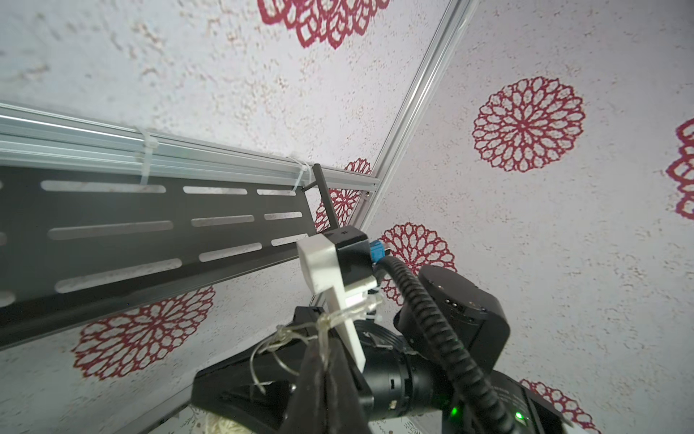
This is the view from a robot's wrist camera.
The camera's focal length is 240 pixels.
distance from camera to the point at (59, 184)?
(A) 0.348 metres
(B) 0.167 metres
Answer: (B)
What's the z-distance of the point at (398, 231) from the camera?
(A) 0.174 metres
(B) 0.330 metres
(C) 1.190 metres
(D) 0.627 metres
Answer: (D)
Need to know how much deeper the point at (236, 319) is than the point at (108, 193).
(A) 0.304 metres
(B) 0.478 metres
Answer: (A)
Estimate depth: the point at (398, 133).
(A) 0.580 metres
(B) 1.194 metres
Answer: (A)
